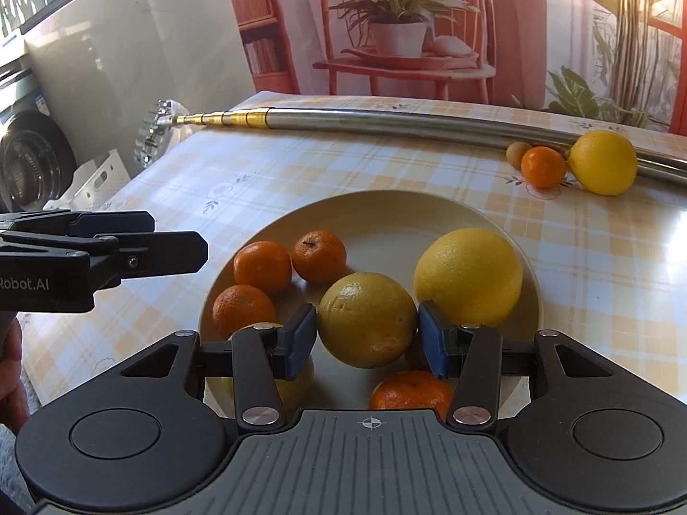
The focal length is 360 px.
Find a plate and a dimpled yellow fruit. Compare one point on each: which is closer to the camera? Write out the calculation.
Plate: at (384, 230), depth ~ 26.2 cm
Dimpled yellow fruit: at (470, 271), depth ~ 16.1 cm
Depths: 16.1 < 26.2
Closer to the camera: dimpled yellow fruit
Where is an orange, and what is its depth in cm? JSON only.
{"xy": [262, 264], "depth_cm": 21.4}
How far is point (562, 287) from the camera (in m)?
0.205
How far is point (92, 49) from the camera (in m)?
0.940
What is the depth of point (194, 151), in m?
0.467
